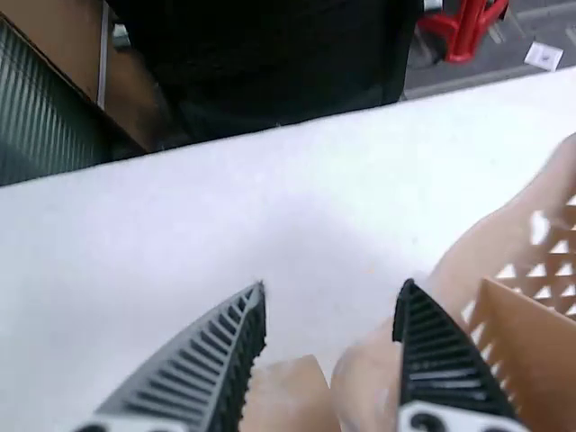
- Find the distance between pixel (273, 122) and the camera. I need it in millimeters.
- Around 741 millimeters.
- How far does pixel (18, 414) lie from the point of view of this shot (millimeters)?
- Around 309 millimeters.
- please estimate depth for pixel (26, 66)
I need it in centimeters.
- Around 85.4 centimeters.
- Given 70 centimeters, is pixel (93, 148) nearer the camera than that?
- No.
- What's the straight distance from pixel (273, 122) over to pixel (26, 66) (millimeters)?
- Around 554 millimeters.
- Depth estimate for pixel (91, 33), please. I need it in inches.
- Around 40.3 inches.
